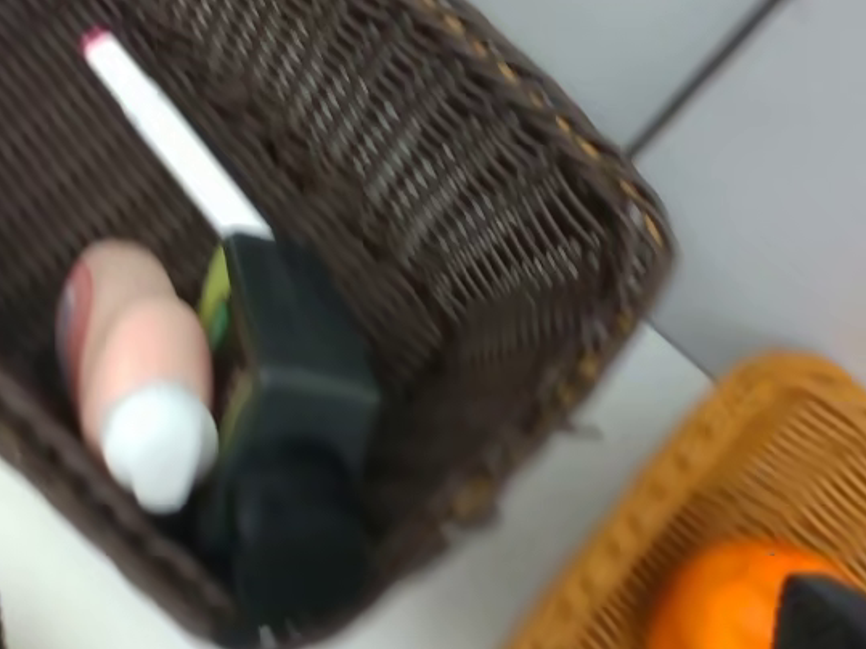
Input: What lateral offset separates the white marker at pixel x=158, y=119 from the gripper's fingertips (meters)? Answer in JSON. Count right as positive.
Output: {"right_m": -0.078}
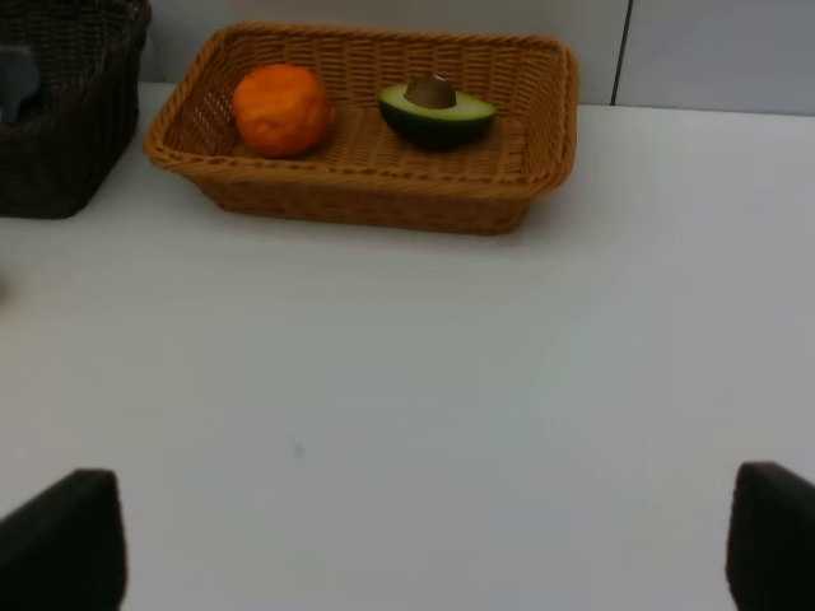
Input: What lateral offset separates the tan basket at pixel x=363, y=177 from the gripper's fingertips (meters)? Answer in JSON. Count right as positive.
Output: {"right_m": -0.031}
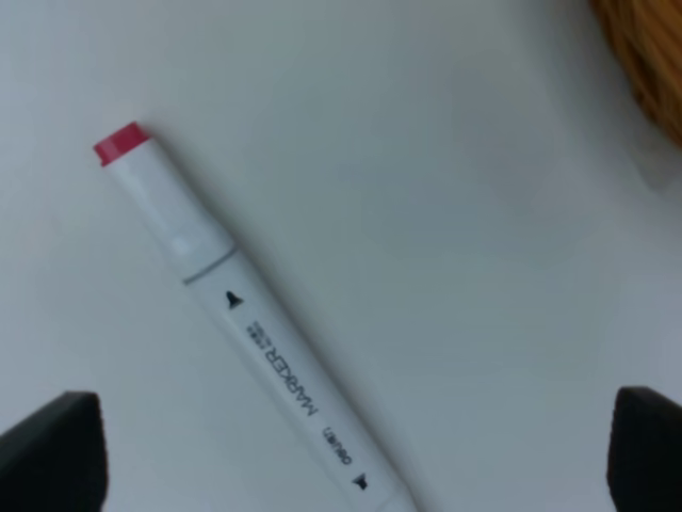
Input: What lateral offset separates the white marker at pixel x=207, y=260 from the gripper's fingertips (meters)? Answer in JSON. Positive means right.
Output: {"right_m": -0.036}
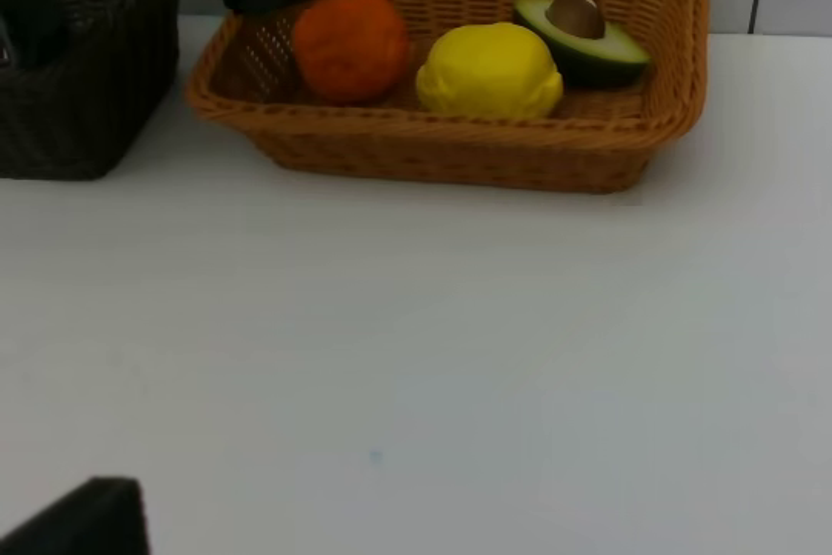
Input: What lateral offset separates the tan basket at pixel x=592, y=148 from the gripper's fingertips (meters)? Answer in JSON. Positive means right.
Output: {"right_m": 0.051}
